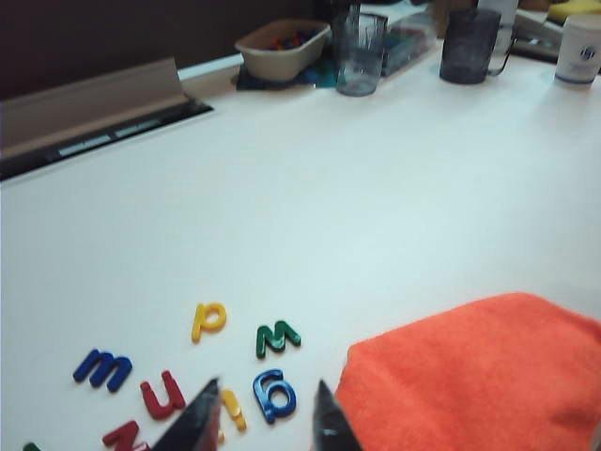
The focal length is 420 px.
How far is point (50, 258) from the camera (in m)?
0.374
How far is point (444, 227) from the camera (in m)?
0.398
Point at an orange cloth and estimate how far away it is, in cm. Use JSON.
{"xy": [470, 376], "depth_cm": 26.0}
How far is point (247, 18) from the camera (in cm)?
72.3
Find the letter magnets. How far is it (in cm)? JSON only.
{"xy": [208, 318], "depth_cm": 31.9}
